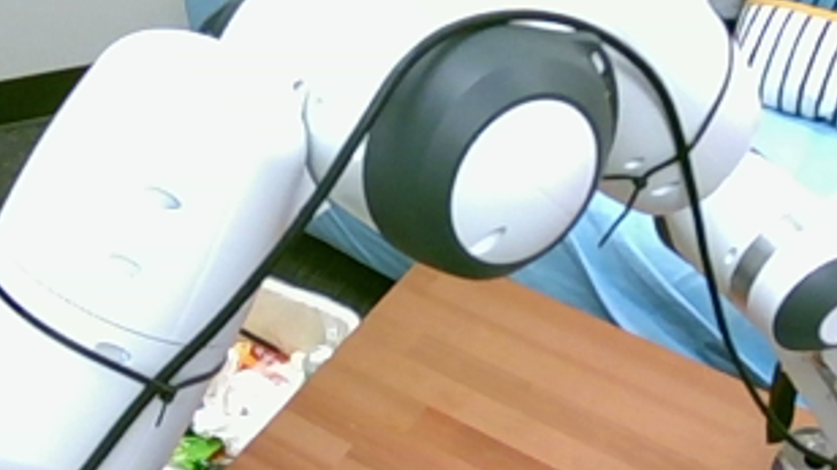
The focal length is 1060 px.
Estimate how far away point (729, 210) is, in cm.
75.0
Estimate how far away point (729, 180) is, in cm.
55.9
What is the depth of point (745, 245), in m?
0.735
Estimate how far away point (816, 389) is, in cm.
88.0
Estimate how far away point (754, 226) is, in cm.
73.5
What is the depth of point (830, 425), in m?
0.862
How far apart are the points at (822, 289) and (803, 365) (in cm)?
22.0
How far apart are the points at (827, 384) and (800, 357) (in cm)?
4.6
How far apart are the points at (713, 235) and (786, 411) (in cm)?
28.1
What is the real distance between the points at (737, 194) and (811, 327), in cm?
10.9
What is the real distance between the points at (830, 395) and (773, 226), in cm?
20.4
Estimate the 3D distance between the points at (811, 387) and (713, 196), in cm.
38.8
